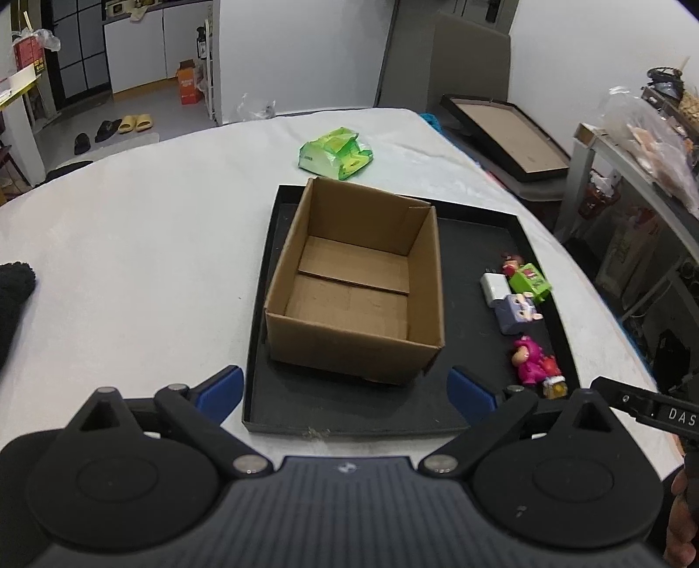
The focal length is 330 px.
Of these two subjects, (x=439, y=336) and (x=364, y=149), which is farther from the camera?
(x=364, y=149)

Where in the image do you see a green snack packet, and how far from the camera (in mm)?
(337, 152), 574 mm

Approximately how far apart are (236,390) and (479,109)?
41.09 inches

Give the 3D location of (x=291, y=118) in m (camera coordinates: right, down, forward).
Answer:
(-0.129, -0.419, 0.700)

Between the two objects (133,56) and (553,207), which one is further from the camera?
(133,56)

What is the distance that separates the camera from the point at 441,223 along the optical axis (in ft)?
1.655

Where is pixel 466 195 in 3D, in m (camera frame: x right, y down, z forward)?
(0.239, -0.188, 0.589)

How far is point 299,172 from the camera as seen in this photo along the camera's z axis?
0.562 metres

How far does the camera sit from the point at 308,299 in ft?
1.233

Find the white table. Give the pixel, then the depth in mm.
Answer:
(131, 245), 410 mm

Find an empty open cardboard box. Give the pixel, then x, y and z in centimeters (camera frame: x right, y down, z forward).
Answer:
[355,284], at (1.3, -0.8, 39.6)

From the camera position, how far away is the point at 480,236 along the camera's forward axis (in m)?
0.504

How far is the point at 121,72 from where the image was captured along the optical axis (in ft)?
5.339

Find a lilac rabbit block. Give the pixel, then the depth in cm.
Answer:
[517, 312], 37.4 cm

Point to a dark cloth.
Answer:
(13,297)

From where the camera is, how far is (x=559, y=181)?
0.777m

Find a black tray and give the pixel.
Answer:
(350, 410)

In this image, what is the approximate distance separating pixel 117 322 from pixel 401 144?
0.654 metres

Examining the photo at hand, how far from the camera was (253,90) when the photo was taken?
1.353m

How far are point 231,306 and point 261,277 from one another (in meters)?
0.051

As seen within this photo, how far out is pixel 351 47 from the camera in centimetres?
137.2

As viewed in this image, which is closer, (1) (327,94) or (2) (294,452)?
(2) (294,452)

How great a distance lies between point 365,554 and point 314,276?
36.4 centimetres
